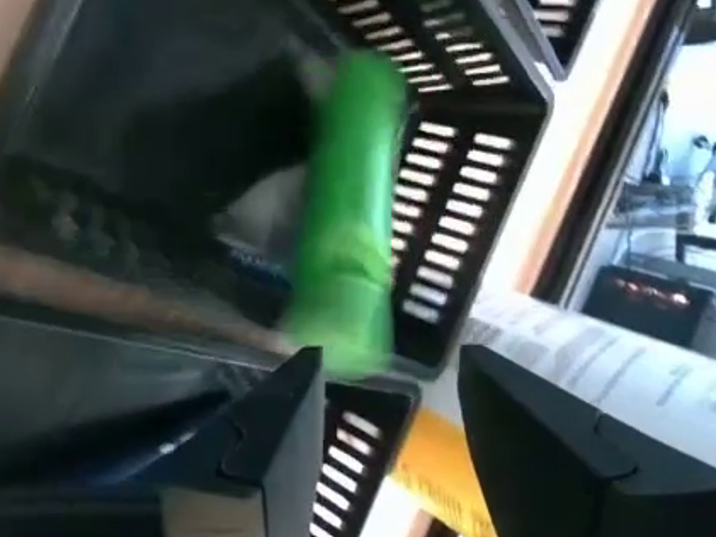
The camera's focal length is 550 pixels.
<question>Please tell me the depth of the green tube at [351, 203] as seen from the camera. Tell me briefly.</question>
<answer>Somewhere near 15.4 centimetres.</answer>
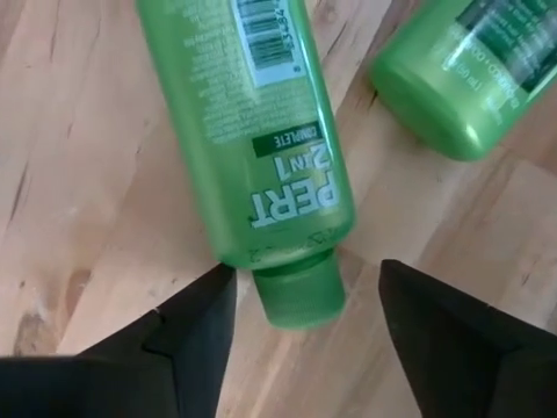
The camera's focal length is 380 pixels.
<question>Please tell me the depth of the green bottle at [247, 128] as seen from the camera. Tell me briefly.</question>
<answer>Somewhere near 8.6 centimetres.</answer>
